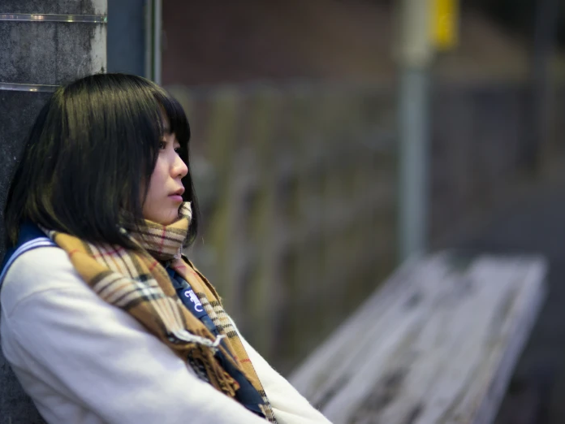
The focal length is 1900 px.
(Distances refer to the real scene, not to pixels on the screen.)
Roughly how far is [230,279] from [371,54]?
14.4 m

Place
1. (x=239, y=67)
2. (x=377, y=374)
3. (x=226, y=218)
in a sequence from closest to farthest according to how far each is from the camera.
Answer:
(x=377, y=374) → (x=226, y=218) → (x=239, y=67)

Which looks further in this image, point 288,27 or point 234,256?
point 288,27

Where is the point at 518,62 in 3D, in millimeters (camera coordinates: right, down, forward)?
(4553, -2876, 36670)

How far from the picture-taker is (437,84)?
59.3ft

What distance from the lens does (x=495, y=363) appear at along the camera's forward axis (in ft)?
21.4

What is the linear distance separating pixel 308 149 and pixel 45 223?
840 centimetres

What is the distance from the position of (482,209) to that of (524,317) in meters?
14.1

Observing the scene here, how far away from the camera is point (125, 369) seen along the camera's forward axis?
3.03 meters

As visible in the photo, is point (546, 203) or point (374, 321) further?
point (546, 203)

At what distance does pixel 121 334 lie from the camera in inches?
119

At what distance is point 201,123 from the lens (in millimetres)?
9002

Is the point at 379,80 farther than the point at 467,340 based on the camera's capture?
Yes

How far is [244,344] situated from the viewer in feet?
13.3

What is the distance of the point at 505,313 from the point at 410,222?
16.8 feet

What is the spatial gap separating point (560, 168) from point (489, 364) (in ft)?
83.9

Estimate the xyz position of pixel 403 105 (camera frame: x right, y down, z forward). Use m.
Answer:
(0.82, -0.72, 12.88)

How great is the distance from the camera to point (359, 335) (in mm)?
7382

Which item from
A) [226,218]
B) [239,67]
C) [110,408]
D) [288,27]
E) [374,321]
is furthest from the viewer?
[288,27]

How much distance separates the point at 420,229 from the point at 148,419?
10.2 m

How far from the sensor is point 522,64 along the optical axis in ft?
120

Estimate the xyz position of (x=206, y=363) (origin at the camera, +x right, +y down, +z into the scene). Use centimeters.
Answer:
(-13, 26, 327)

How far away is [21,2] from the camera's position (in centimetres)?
370
